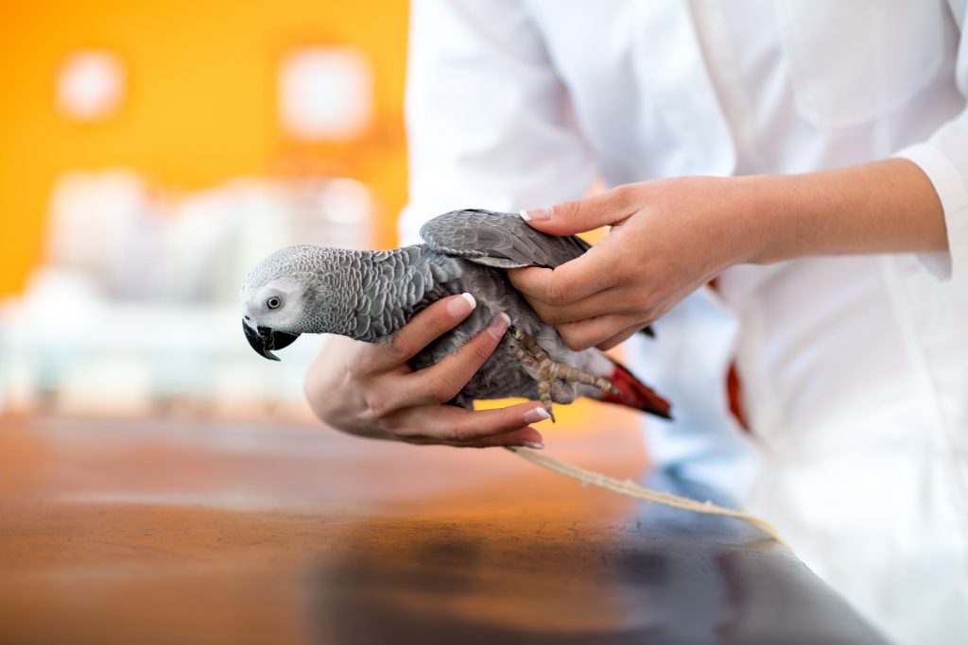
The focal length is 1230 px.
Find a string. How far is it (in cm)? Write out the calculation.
Location: (642, 491)
Opposite edges: (509, 449), (789, 546)
Size in the image = sqrt((789 - 509)^2 + (546 - 449)^2) = 296 px
True size: about 17.0 cm
Depth = focal length * true size / size in the image = 1230 * 17.0 / 296 = 70.6 cm
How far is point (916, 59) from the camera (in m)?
0.736
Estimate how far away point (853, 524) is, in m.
0.805
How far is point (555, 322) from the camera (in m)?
0.647
